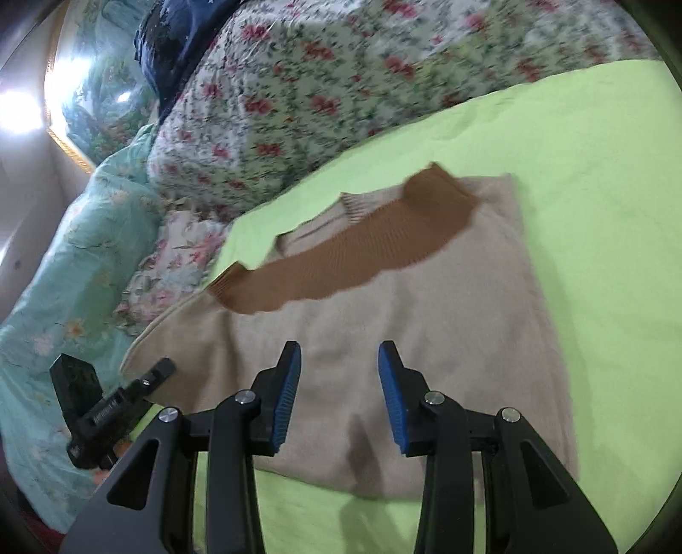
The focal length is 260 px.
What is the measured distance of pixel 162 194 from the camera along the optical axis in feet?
2.086

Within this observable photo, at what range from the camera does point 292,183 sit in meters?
0.535

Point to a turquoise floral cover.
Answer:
[64,264]

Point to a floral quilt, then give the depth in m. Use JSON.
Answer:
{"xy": [320, 85], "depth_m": 0.333}

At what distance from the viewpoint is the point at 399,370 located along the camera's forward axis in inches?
3.80

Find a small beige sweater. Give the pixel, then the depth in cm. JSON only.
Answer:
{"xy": [426, 323], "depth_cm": 18.1}

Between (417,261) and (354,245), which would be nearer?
(417,261)

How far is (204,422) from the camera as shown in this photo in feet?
0.228

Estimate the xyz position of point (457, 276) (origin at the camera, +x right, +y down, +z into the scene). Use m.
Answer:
(0.089, -0.005, 0.183)

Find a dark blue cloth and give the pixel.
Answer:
(170,38)

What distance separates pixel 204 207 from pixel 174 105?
311 millimetres

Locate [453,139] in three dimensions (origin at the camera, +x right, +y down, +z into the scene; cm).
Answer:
(14.3, -17.9, 27.2)

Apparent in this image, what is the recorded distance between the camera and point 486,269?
0.167m

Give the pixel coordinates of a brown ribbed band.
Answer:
(362, 252)

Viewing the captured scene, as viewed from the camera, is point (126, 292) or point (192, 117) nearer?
point (192, 117)

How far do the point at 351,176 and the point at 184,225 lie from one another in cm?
50.9

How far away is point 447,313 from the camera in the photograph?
17.4 centimetres

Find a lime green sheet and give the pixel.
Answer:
(597, 212)

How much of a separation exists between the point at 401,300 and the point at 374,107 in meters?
0.326

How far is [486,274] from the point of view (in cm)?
16.6

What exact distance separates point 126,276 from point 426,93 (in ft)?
2.701

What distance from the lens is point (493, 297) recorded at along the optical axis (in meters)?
0.155

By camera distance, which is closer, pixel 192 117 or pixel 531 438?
pixel 531 438
